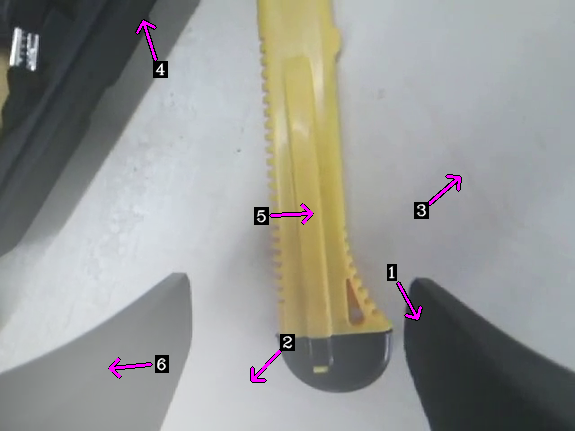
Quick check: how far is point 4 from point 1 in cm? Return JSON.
{"answer_cm": 11}
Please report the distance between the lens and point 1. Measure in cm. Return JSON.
{"answer_cm": 11}
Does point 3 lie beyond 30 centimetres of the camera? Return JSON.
{"answer": false}
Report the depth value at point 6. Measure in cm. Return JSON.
{"answer_cm": 7}
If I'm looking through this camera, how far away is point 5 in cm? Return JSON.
{"answer_cm": 14}
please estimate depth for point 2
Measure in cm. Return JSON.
{"answer_cm": 16}
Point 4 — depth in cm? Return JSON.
{"answer_cm": 13}
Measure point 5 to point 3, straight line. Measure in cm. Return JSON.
{"answer_cm": 5}
